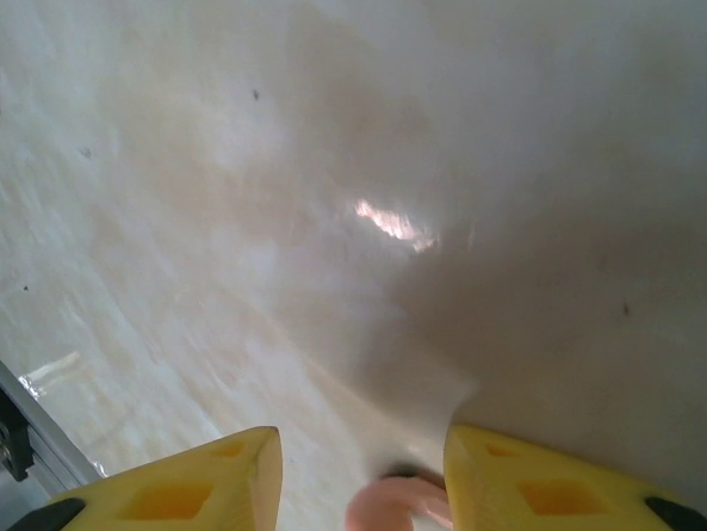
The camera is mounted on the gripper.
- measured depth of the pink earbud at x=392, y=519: 100 mm
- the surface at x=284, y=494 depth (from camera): 135 mm
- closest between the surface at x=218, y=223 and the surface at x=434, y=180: the surface at x=434, y=180
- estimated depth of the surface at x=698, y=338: 60 mm
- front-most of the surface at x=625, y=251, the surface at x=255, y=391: the surface at x=625, y=251
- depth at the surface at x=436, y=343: 85 mm
